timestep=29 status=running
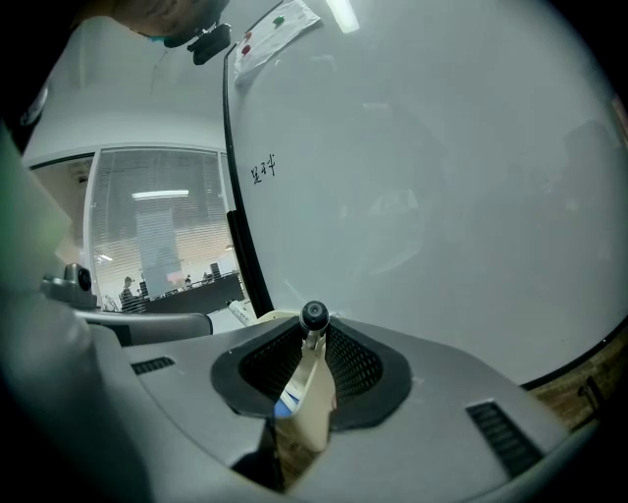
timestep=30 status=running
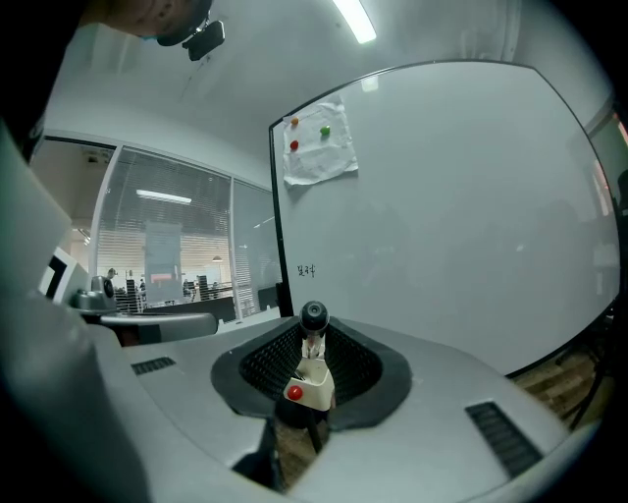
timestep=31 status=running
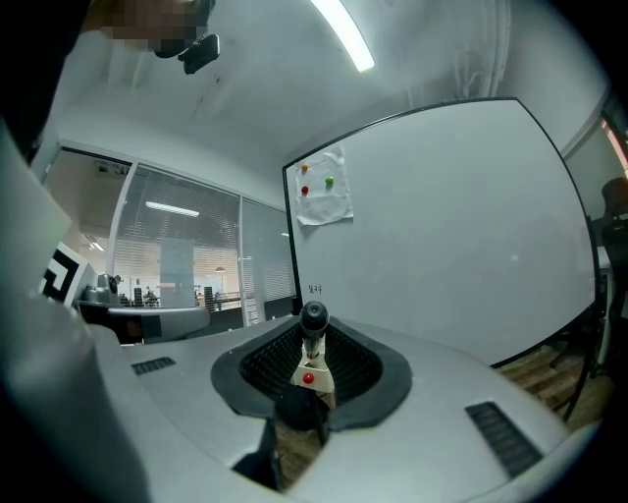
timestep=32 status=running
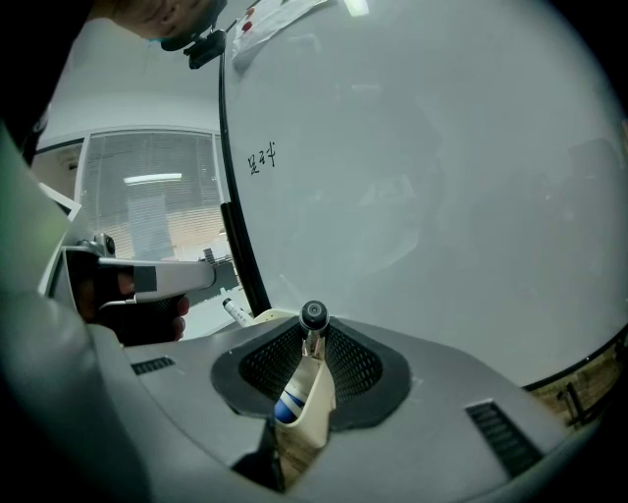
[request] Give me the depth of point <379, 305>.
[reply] Point <379, 305> lies at roughly 0.121 metres from the camera.
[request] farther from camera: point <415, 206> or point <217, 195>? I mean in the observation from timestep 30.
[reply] Comparing point <415, 206> with point <217, 195>, the object at greater depth is point <217, 195>.
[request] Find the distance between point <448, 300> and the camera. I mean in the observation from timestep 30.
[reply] From the lens, point <448, 300> is about 0.213 metres away.
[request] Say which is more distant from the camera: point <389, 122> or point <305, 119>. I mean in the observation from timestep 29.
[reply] As for point <389, 122> and point <305, 119>, the farther away is point <305, 119>.
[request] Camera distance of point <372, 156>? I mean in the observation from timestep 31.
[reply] The camera is separated from point <372, 156> by 0.432 metres.
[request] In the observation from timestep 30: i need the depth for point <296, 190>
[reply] Point <296, 190> is at a depth of 0.378 metres.
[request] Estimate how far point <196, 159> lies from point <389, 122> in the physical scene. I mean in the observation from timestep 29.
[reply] The distance from point <389, 122> to point <196, 159> is 1.835 metres.
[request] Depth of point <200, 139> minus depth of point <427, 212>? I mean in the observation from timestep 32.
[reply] The extra depth of point <200, 139> over point <427, 212> is 0.976 metres.
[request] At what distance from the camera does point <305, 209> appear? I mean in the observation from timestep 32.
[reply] Point <305, 209> sits 0.137 metres from the camera.
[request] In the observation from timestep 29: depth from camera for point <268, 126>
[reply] Along the camera's viewing axis, point <268, 126> is 0.158 metres out.
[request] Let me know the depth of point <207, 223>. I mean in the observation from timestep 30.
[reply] The camera is separated from point <207, 223> by 1.296 metres.
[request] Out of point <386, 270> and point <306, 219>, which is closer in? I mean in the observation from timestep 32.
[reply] Looking at point <386, 270> and point <306, 219>, the camera sits closer to point <386, 270>.
